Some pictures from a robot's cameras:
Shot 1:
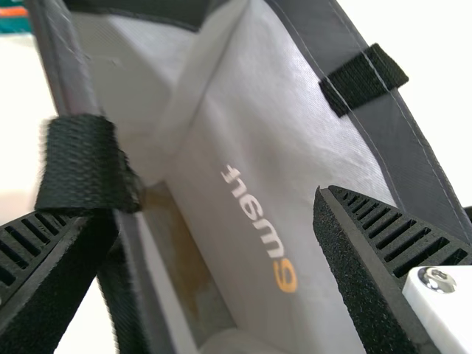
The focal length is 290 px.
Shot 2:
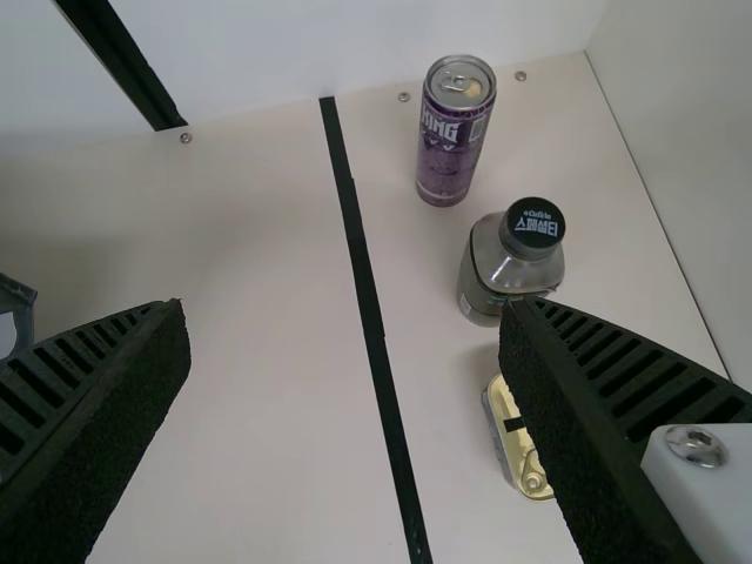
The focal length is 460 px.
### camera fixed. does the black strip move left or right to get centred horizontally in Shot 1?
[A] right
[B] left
B

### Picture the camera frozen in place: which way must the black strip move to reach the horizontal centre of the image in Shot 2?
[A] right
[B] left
A

